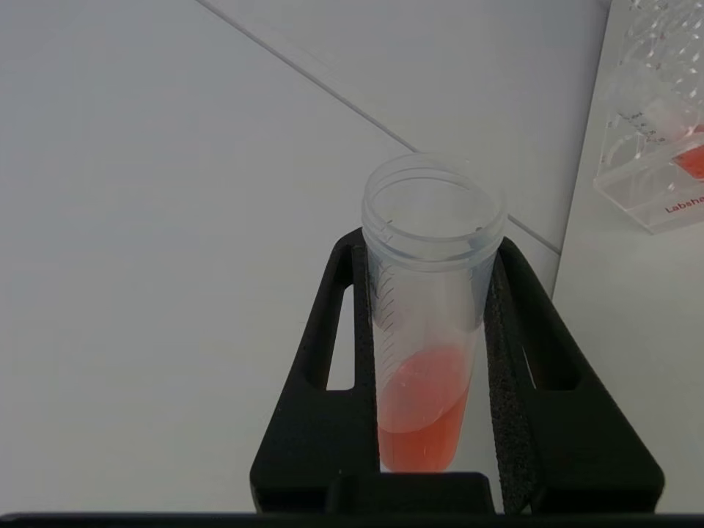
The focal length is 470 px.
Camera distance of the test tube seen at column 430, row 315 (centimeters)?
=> 11.4
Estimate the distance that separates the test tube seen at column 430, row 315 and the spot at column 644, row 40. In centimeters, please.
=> 40.0
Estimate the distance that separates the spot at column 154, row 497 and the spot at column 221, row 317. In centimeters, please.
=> 11.0
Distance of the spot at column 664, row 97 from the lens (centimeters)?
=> 28.0
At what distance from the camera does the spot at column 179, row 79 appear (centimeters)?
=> 34.4
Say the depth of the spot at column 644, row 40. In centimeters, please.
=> 37.7
